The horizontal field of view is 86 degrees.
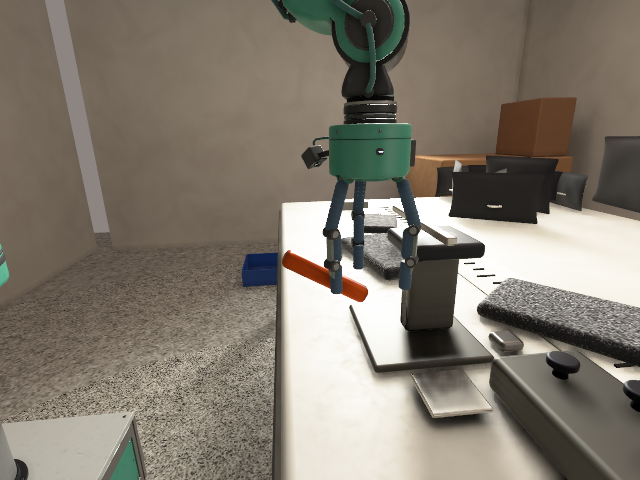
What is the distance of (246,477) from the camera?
1.207 metres

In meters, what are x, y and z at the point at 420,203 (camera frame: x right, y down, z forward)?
(0.608, -0.221, 2.091)

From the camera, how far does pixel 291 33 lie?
336.4 cm

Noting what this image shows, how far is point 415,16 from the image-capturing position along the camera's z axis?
3.440 meters

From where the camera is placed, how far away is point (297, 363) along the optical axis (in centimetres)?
62.7

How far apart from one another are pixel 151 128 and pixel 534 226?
3.438m

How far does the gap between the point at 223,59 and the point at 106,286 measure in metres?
2.345

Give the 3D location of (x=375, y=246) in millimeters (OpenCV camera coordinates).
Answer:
(185, 22, 1156)

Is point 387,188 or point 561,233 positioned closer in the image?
point 561,233

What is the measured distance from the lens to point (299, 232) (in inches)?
59.07

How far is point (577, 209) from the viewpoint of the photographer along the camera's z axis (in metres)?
1.772

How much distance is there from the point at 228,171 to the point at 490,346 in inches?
133.62

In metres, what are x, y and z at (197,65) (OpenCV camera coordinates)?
(-1.188, -1.692, 3.354)

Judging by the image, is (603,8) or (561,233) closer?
(561,233)

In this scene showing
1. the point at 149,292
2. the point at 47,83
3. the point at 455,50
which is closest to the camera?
the point at 149,292

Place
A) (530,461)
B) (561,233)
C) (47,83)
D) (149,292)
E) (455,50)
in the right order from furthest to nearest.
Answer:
(455,50), (47,83), (149,292), (561,233), (530,461)

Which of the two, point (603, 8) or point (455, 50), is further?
point (455, 50)

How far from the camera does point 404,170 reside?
0.405 metres

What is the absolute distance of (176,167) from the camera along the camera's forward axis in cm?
359.4

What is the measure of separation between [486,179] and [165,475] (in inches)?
68.89

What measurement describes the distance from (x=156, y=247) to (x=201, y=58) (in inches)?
78.84

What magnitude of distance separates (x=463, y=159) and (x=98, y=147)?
11.267 feet

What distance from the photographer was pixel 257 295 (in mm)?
2613
